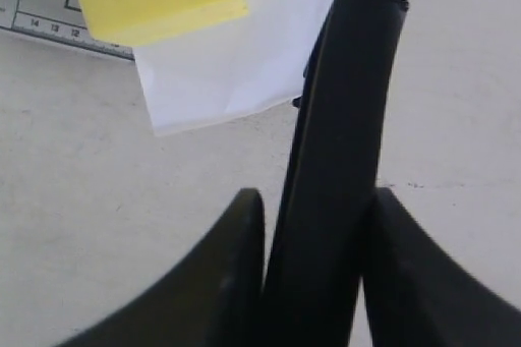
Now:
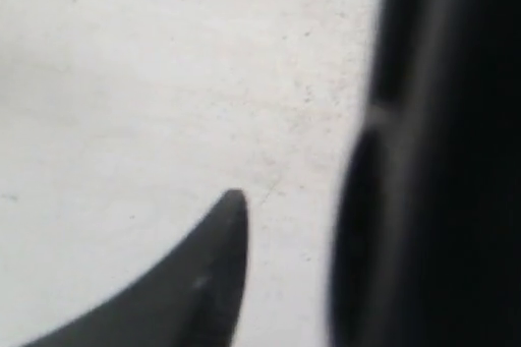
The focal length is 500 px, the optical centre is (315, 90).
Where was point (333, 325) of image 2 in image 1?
out of view
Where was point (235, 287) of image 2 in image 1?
on the gripper
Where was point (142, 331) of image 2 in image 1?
on the gripper
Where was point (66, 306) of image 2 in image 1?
out of view
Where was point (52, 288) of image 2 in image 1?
out of view
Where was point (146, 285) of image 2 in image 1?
on the gripper
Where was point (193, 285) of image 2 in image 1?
on the gripper
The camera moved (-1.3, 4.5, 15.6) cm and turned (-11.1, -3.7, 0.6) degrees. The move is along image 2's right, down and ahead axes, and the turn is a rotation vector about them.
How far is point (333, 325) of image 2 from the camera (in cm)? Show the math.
Match in image 1: out of view, so can't triangulate
Depth by eye ≈ 17.8 cm
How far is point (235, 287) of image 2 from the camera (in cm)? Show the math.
Match in image 1: it moves with the camera, so can't triangulate
Depth by eye ≈ 9.8 cm
